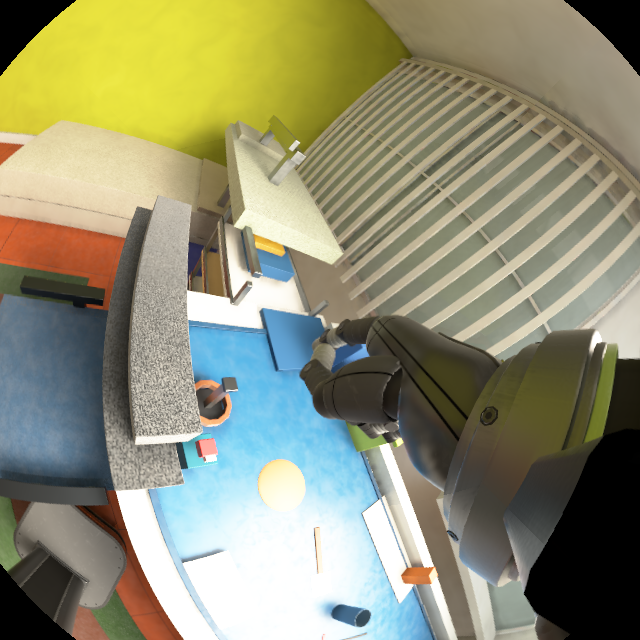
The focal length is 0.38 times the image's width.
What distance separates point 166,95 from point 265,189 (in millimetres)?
2034

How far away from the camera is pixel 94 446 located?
0.415 m

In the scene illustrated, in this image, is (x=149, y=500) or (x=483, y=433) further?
(x=149, y=500)

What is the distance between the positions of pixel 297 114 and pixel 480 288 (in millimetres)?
2588

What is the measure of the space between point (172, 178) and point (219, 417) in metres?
1.988

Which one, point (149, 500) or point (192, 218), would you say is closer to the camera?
point (149, 500)

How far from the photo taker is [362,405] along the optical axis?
78 millimetres

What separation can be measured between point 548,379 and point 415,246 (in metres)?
1.507

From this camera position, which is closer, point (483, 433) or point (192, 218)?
point (483, 433)

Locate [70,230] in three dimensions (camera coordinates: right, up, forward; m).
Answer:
(-1.845, 0.662, 1.013)

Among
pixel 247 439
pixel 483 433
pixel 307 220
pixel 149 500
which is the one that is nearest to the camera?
pixel 483 433

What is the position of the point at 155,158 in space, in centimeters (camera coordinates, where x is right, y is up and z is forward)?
(-148.7, 146.0, 148.6)

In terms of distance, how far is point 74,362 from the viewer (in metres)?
0.482

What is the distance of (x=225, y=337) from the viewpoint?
2.469 ft

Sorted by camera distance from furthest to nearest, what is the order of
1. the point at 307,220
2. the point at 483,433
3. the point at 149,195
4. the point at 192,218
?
the point at 192,218 > the point at 149,195 > the point at 307,220 > the point at 483,433

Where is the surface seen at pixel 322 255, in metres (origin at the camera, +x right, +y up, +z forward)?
(0.012, 0.321, 1.178)

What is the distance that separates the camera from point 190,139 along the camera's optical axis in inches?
72.87

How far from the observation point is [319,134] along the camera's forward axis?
233.2 centimetres

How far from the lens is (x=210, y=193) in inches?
67.43

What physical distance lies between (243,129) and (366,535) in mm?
2398

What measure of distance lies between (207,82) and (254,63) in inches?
19.57

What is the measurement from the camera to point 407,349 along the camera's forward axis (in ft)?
0.257

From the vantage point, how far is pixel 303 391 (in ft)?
2.812
